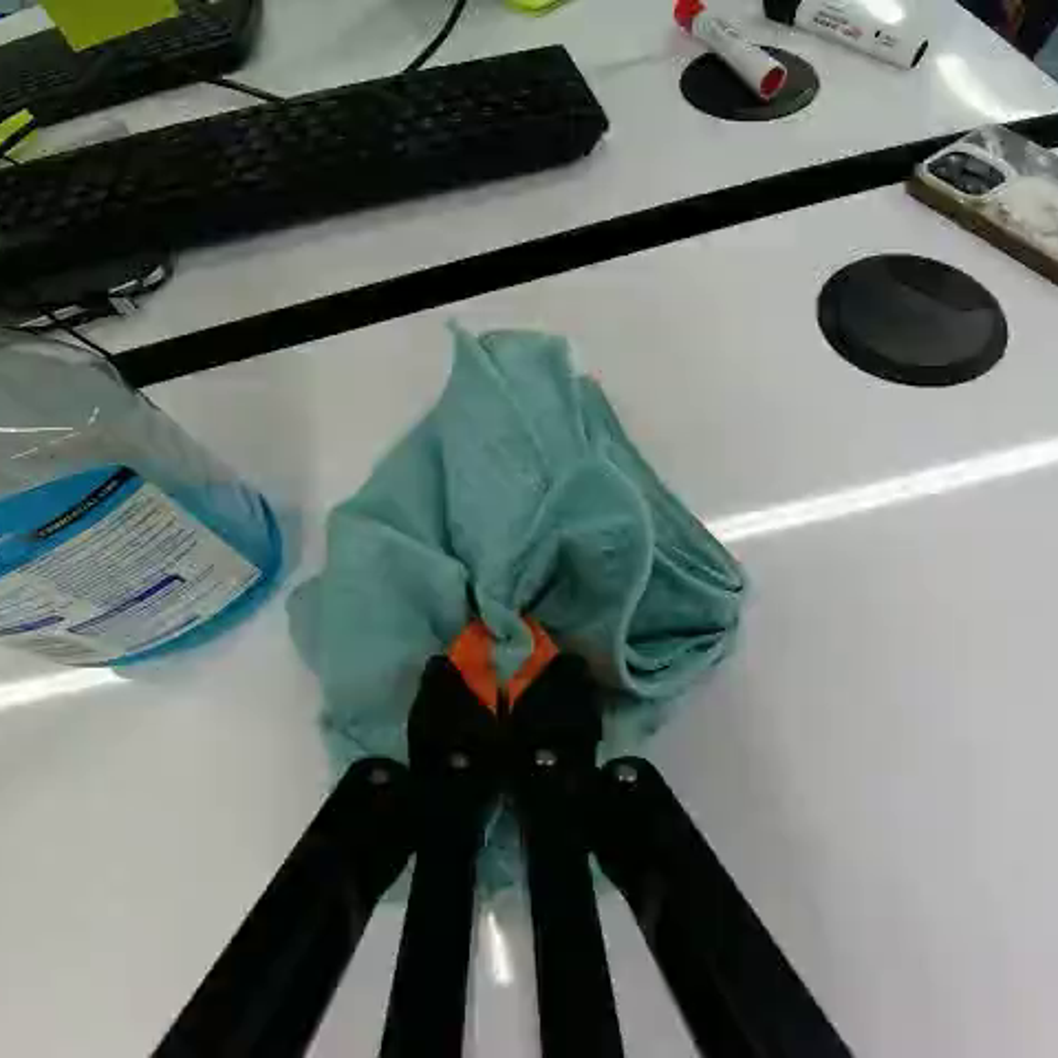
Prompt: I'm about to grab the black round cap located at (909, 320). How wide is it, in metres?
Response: 0.091 metres

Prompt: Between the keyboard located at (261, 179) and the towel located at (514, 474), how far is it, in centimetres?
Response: 30.4 centimetres

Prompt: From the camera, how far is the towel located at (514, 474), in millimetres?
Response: 158 millimetres

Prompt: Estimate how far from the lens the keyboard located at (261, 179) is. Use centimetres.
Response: 32.3 centimetres

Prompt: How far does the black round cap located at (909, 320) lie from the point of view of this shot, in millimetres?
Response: 267 millimetres

